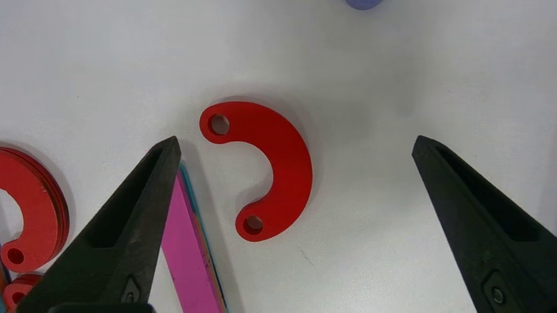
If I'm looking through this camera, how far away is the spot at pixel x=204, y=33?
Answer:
The z-distance from the camera to the spot at pixel x=204, y=33 is 14.2 centimeters.
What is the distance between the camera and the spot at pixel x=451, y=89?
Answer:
From where the picture was taken, the spot at pixel x=451, y=89 is about 13.5 centimeters away.
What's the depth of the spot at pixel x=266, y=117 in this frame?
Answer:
The distance from the camera to the spot at pixel x=266, y=117 is 13.9 centimeters.
